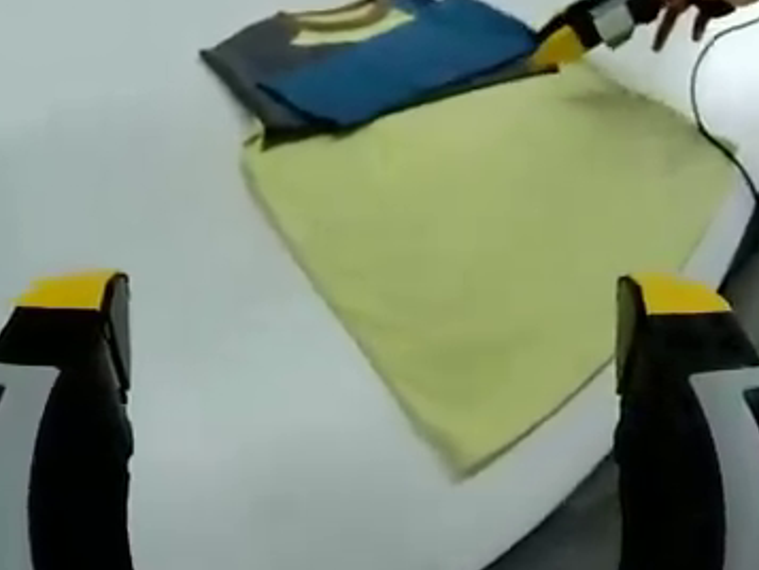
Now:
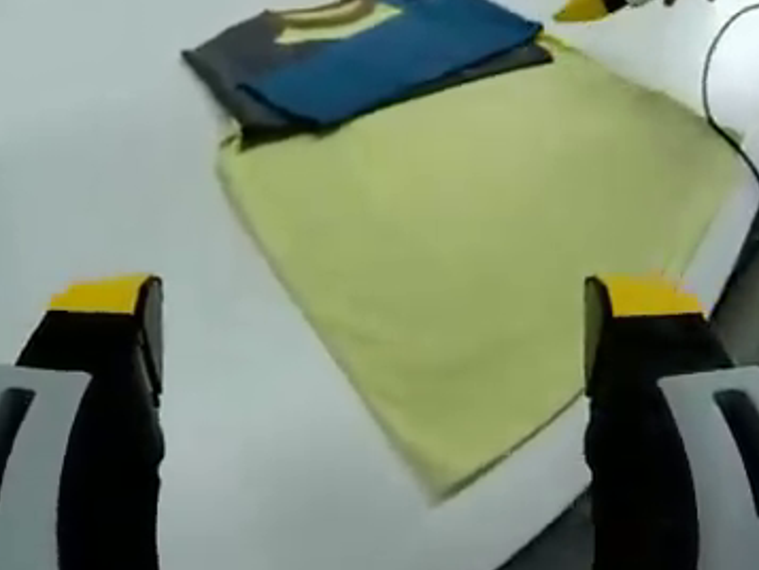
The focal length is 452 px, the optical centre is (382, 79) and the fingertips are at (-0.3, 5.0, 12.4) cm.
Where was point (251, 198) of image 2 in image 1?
[275, 195]
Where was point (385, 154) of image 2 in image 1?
[403, 155]
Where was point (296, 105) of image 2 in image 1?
[315, 106]
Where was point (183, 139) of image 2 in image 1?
[202, 137]
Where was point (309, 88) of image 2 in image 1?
[327, 89]
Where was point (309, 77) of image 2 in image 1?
[326, 79]
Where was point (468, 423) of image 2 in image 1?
[489, 406]
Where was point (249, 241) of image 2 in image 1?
[274, 236]
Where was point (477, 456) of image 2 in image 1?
[497, 437]
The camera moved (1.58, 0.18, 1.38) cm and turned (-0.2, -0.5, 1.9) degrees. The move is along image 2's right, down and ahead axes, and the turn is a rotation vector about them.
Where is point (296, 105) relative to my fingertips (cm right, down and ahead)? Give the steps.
Same point in image 1: (315, 106)
Lens distortion: small
With the camera's turn undone = (315, 106) rotated by (0.2, 0.5, -1.9) degrees = (320, 107)
Disparity in x = 320 - 296 = 24 px
Pixels from centre = 320 - 382 = -62 px
Depth = (focal length * move right - pixels from centre * move ahead) / disparity = (452 * 1.58 - (-62) * 1.38) / 24 = (714.16 - (-85.56)) / 24 = 799.72 / 24 = 33.3 cm
Right of the camera = (x - centre x) * depth / focal length = (296 - 382) * 33.3 / 452 = -6.3 cm
Down from the camera = (y - centre y) * depth / focal length = (105 - 79) * 33.3 / 452 = 1.9 cm
Offset = (right, down, depth) - fingertips = (-6.3, 1.9, 33.3) - (-0.3, 5.0, 12.4) = (-6.0, -3.1, 20.9) cm
Would closing now pinch that exact spot? no
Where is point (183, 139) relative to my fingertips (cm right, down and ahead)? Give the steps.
Same point in image 1: (202, 137)
Lens distortion: too large to triangulate
Depth by eye ~ 29.5 cm
Right of the camera ~ -14.0 cm
Down from the camera ~ 4.2 cm
Offset = (right, down, depth) - fingertips = (-14.0, 4.2, 29.5) - (-0.3, 5.0, 12.4) = (-13.7, -0.8, 17.1) cm
Would closing now pinch that exact spot? no
